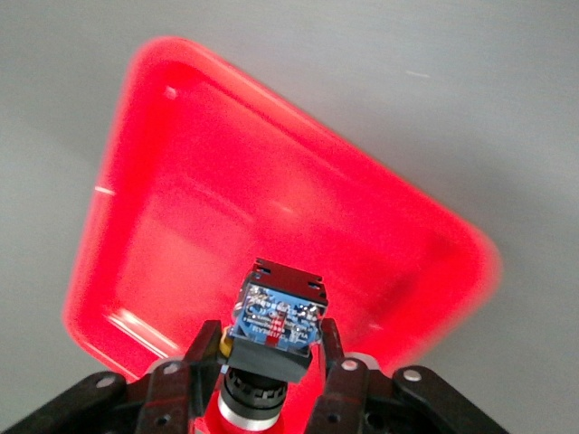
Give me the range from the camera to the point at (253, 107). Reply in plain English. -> Around 23.4 cm.
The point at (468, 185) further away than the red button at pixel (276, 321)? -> yes
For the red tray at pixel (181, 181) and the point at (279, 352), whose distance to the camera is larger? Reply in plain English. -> The red tray at pixel (181, 181), by depth.
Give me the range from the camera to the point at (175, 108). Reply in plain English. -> Its depth is about 25.4 cm.
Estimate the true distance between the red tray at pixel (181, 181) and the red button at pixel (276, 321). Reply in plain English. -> ~18.1 cm
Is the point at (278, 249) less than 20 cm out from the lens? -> no
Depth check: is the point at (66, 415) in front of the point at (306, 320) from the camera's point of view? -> yes
